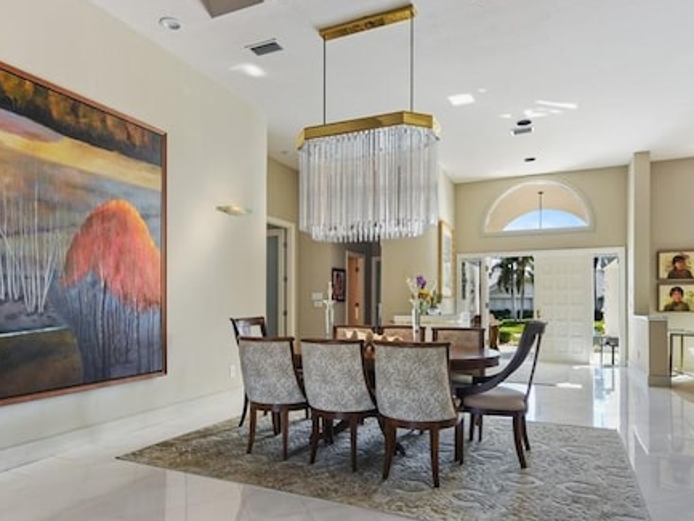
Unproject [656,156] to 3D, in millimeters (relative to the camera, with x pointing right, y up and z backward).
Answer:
(4905, 1636, -7437)

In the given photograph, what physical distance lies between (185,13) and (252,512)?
372 centimetres

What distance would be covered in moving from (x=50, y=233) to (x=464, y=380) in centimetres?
355

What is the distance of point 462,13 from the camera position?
3769mm

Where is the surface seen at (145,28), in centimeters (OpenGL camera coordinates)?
(-172, 197, -414)

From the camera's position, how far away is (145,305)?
161 inches

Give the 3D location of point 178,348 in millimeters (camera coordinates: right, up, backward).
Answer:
(-1616, -856, -4490)

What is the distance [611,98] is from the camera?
17.4 feet

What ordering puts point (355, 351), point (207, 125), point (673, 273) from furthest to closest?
point (673, 273) > point (207, 125) > point (355, 351)

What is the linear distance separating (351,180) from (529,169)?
16.6 ft

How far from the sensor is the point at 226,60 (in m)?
4.64

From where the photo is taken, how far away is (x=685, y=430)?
13.2 feet

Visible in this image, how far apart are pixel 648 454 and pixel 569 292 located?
5479 mm

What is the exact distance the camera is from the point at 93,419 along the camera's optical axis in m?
3.67

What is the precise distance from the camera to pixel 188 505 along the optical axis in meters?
2.55

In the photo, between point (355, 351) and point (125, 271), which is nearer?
point (355, 351)

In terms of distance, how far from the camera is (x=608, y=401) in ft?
17.2

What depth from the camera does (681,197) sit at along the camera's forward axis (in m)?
7.51

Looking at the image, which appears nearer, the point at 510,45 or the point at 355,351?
the point at 355,351

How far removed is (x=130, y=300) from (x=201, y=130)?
6.40 feet

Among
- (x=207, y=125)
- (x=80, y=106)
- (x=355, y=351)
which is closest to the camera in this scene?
(x=355, y=351)

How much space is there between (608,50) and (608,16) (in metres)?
0.59

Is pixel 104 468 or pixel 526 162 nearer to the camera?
pixel 104 468
